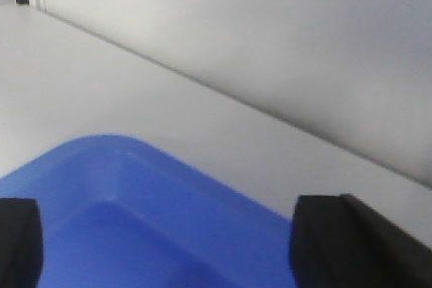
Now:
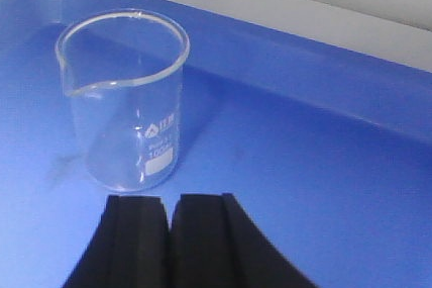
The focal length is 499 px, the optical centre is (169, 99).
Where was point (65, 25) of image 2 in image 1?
[119, 202]
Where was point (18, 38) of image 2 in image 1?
[54, 225]
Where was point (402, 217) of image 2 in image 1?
out of view
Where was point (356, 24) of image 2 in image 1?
out of view
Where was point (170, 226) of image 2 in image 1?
on the gripper
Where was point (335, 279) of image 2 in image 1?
out of view
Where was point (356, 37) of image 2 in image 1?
out of view
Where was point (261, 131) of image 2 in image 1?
out of view
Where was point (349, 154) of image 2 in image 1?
out of view
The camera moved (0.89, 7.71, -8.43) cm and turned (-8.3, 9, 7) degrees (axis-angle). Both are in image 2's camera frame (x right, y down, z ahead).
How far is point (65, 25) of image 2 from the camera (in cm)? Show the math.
In image 1: (119, 202)
Lens distortion: small
Without the rotation = (119, 202) rotated by (8.3, -9, -7) degrees = (49, 140)
Disparity in y = 140 - 25 = 115 px
Pixels from centre = 140 - 99 = 41 px
Depth = (focal length × move down - pixels from centre × move ahead) / disparity = (499 × 7.71 - 41 × (-8.43)) / 115 = (3847.29 - (-345.63)) / 115 = 4192.92 / 115 = 36.5 cm
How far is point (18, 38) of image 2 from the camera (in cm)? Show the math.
In image 1: (54, 225)
Lens distortion: small
Without the rotation = (54, 225) rotated by (8.3, -9, -7) degrees = (-15, 172)
Disparity in y = 172 - 38 = 134 px
Pixels from centre = 172 - 99 = 73 px
Depth = (focal length × move down - pixels from centre × move ahead) / disparity = (499 × 7.71 - 73 × (-8.43)) / 134 = (3847.29 - (-615.39)) / 134 = 4462.68 / 134 = 33.3 cm
